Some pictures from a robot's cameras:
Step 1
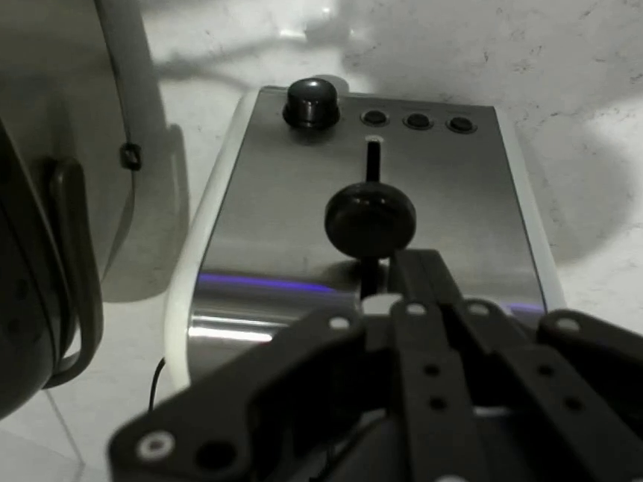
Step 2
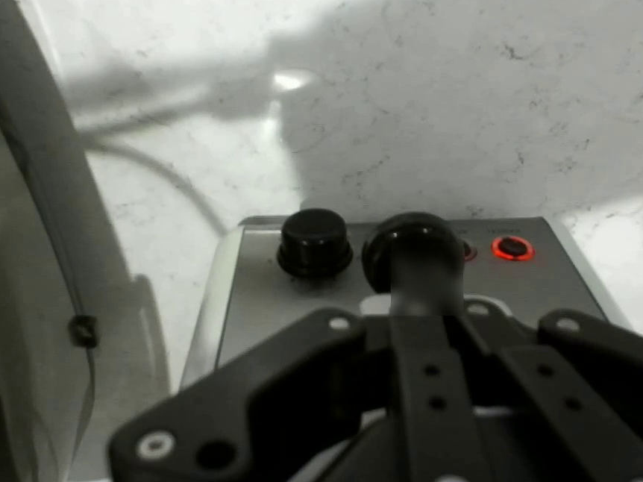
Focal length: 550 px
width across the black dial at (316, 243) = 27 millimetres
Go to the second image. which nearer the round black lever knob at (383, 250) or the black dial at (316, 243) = the round black lever knob
